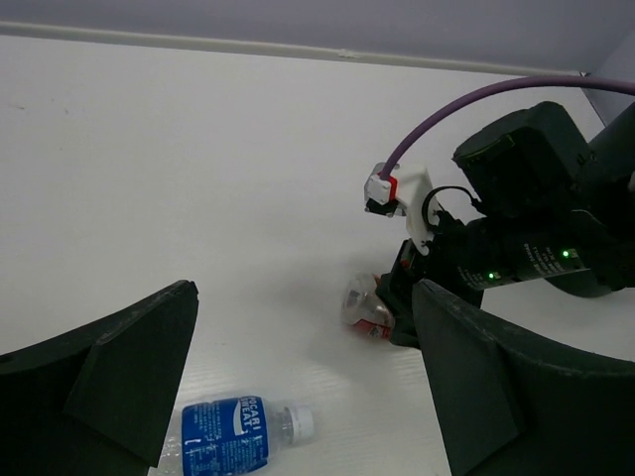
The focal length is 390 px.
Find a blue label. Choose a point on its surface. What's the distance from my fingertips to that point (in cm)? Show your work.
Where the fingertips would meet: at (304, 286), depth: about 14.9 cm
Blue label: at (225, 441), depth: about 31.2 cm
Ahead = object depth - fingertip depth = 31.2 - 14.9 = 16.3 cm
Right of the fingertips: about -7.1 cm
Down from the fingertips: about 14.4 cm
Total distance = sqrt(ahead^2 + right^2 + down^2) = sqrt(16.3^2 + (-7.1)^2 + 14.4^2) = 22.9 cm
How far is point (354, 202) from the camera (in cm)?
52.6
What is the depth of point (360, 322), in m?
0.408
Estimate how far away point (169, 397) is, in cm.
12.4
